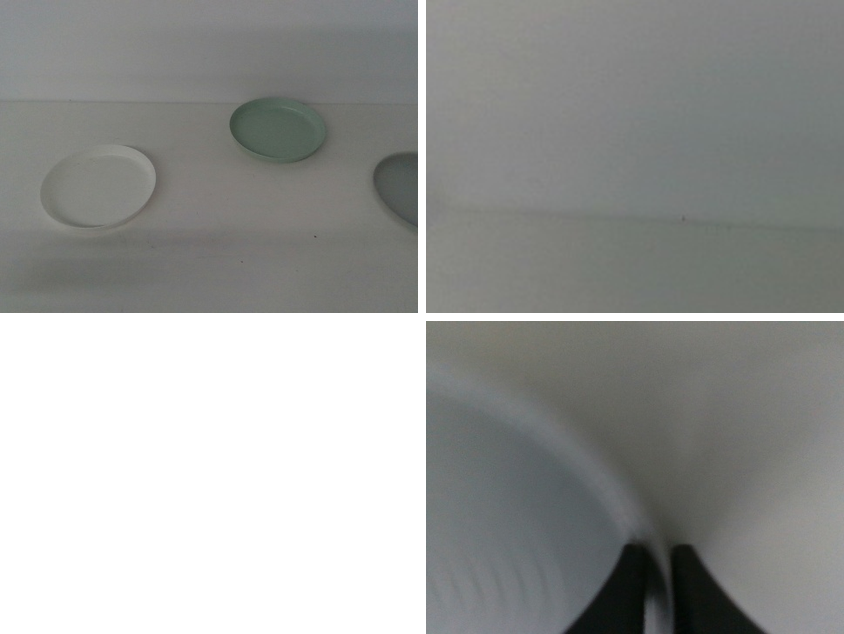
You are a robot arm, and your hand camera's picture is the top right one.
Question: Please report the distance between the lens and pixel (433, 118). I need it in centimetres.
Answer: 65.5 cm.

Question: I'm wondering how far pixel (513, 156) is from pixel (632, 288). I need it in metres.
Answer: 0.151 m.

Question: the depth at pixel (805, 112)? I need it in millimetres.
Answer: 617 mm.

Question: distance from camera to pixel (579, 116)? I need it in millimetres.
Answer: 640 mm.

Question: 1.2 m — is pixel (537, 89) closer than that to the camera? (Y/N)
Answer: Y.

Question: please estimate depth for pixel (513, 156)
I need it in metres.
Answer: 0.658 m.

